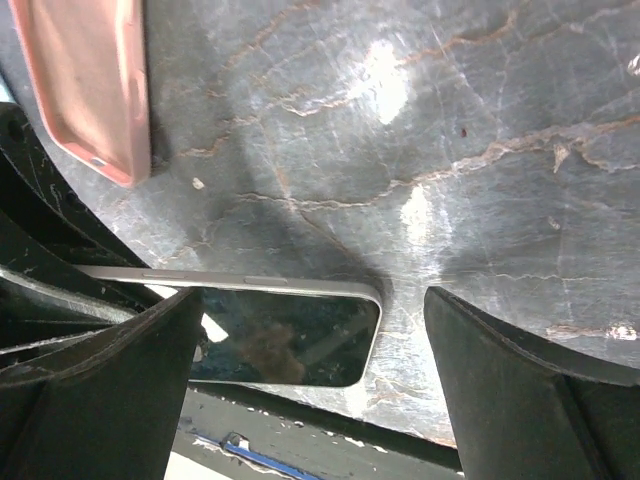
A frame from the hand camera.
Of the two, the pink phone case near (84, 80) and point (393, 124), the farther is the pink phone case near (84, 80).
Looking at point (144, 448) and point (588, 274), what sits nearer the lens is point (144, 448).
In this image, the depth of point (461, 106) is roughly 12.1 centimetres.
